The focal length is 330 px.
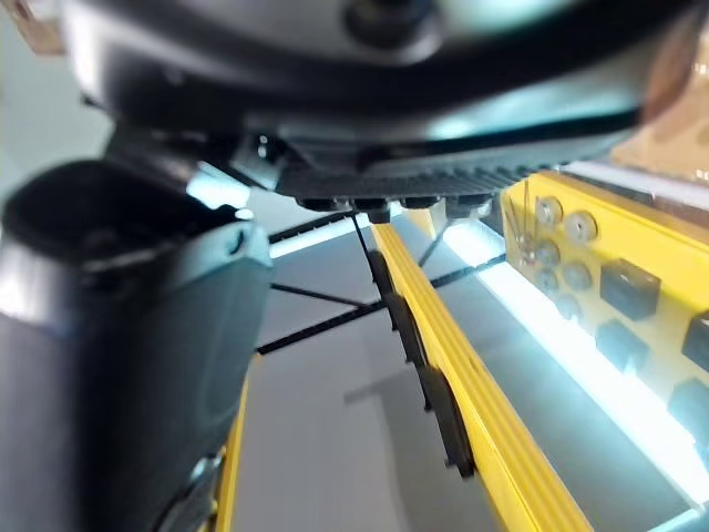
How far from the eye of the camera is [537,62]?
0.045 m

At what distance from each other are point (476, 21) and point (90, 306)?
0.060 m

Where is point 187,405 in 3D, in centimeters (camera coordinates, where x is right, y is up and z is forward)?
(-3.2, -2.4, 6.2)

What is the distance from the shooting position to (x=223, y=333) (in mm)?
64

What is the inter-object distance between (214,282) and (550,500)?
45.9 centimetres

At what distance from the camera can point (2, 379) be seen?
1.63 inches

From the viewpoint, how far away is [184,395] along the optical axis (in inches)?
2.39

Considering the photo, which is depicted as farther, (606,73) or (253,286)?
(253,286)

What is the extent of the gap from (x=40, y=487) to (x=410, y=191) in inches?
3.26

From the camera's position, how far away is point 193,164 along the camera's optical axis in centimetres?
5.8

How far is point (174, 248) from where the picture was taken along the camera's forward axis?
0.161 feet

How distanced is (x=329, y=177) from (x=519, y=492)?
1.480 ft

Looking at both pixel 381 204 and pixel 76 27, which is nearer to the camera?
pixel 76 27

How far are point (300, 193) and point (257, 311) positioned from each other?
0.028m

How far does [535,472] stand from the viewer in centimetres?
39.5

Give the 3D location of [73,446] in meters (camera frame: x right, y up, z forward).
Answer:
(-0.041, -0.024, 0.047)

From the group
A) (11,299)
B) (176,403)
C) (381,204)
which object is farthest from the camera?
(381,204)

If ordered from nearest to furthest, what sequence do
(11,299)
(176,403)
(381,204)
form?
(11,299) → (176,403) → (381,204)

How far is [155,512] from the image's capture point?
6.2 centimetres

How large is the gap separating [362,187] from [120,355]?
5.5cm

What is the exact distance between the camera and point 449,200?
9.2cm

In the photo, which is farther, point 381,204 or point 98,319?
point 381,204

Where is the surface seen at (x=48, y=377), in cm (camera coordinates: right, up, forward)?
(-4.0, -1.3, 4.2)
